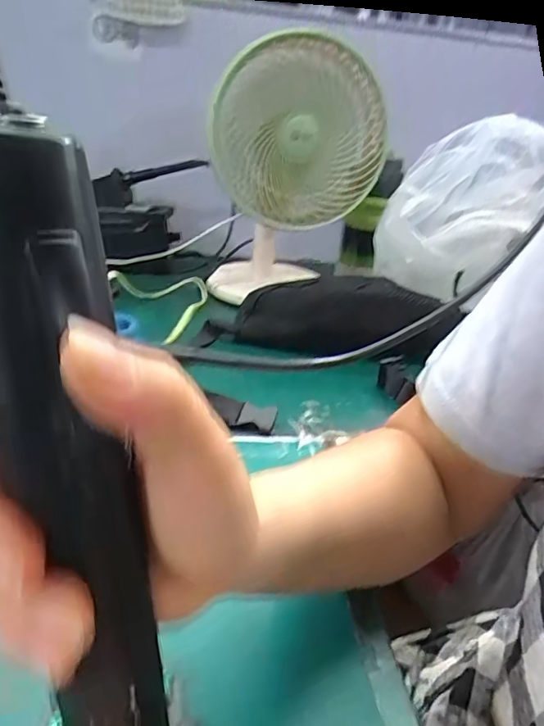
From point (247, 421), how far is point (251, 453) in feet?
0.129

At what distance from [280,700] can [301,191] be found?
1.889ft

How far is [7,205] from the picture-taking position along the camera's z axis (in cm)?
13.7

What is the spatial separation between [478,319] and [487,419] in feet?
0.223

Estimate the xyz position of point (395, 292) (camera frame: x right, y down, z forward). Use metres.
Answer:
(0.152, -0.088, 0.637)

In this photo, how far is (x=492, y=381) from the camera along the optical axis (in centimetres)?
28.4

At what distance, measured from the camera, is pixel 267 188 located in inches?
26.14

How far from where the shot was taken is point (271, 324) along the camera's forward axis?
635mm

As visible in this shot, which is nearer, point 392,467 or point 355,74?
point 392,467

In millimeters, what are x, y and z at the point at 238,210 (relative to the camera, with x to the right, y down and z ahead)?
(-51, -230, 776)

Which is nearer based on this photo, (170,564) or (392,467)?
(170,564)

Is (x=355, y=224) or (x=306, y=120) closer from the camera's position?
(x=306, y=120)

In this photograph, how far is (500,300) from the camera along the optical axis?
30.1 centimetres

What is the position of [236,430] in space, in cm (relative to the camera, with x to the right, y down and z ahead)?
(-3.2, 6.0, 45.7)

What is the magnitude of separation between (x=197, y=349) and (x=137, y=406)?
0.498 m

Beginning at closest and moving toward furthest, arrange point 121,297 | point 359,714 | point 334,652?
1. point 359,714
2. point 334,652
3. point 121,297

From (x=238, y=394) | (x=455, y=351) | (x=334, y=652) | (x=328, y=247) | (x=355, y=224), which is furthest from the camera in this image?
(x=328, y=247)

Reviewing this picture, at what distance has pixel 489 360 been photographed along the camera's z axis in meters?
0.288

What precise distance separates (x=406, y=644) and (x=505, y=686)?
17.8 centimetres

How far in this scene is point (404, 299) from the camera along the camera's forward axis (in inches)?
25.29

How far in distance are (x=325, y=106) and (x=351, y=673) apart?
0.610 metres

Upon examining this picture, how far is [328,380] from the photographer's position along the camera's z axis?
617 millimetres

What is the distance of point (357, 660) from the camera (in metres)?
0.275
